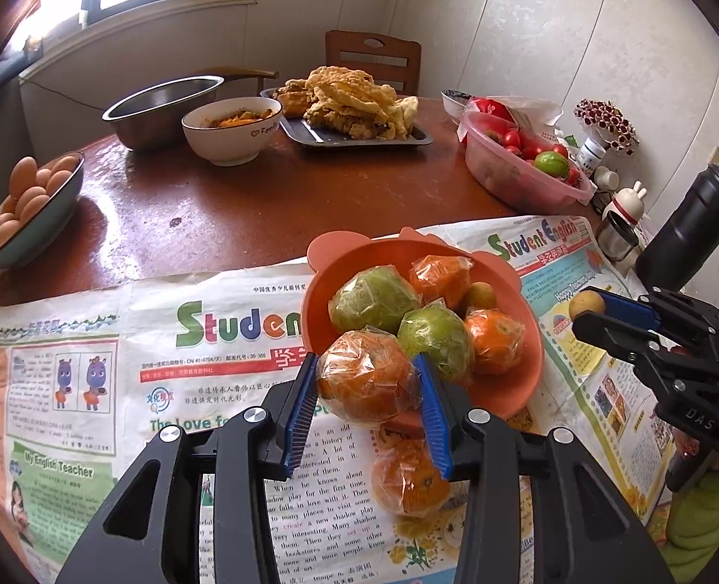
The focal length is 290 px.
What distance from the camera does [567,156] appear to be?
32.5cm

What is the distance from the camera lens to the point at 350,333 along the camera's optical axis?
4.57 inches

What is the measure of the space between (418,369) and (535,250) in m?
0.246

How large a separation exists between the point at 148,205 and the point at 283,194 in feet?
0.470

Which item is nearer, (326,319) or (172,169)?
(326,319)

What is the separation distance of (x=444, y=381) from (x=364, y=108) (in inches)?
13.69

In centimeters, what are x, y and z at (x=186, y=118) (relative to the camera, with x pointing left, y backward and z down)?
(19.0, -23.4, -18.9)

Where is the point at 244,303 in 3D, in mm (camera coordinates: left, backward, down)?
(73, -174, 7)

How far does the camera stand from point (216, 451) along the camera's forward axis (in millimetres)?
62

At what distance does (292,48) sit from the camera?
81.1 cm

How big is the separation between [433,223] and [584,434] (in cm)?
23.6

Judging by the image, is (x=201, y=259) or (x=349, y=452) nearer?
(x=349, y=452)

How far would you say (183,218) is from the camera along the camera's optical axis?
0.725 feet

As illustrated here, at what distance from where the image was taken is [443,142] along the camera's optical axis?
0.410 m

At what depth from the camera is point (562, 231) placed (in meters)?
0.298

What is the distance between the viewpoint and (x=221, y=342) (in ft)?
0.510

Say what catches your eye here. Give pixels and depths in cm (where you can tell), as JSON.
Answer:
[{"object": "fruit", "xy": [586, 304], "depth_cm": 12.1}, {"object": "steel bowl", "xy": [163, 109], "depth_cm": 23.3}, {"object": "white bowl", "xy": [229, 133], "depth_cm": 22.8}, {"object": "newspaper", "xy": [224, 415]}, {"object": "orange bowl", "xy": [517, 392], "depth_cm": 15.1}, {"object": "round wooden table", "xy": [272, 213], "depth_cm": 24.0}]

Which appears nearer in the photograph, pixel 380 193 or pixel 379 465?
pixel 379 465
